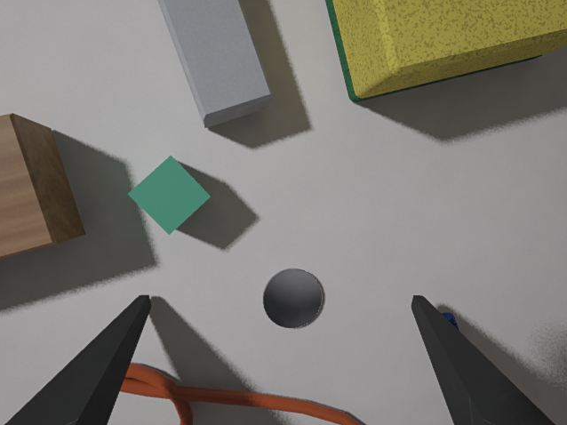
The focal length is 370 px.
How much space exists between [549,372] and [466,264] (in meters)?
0.073

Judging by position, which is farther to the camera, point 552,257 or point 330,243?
point 552,257

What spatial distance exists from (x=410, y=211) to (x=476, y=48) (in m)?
0.068

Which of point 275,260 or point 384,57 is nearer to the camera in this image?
point 384,57

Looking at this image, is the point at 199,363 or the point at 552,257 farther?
the point at 552,257

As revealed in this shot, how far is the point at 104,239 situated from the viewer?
14.1 centimetres

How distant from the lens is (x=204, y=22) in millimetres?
125

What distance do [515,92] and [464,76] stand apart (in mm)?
27

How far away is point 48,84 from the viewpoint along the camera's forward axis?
13.5cm

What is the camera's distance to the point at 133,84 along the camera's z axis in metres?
0.140

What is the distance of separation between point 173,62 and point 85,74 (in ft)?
0.105

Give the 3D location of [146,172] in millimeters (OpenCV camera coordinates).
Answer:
(-53, -16, 143)

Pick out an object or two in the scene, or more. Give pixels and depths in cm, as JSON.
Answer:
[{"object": "block", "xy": [218, 57], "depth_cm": 12.6}, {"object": "cube", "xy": [169, 195], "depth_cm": 12.6}, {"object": "coin", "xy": [291, 298], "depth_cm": 15.4}]

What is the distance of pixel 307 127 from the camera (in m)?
0.153

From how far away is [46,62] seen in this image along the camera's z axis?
134mm

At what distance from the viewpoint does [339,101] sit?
0.509 feet

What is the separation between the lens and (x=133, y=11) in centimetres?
13.9

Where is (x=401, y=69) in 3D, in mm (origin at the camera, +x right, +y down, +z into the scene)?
(38, -46, 118)
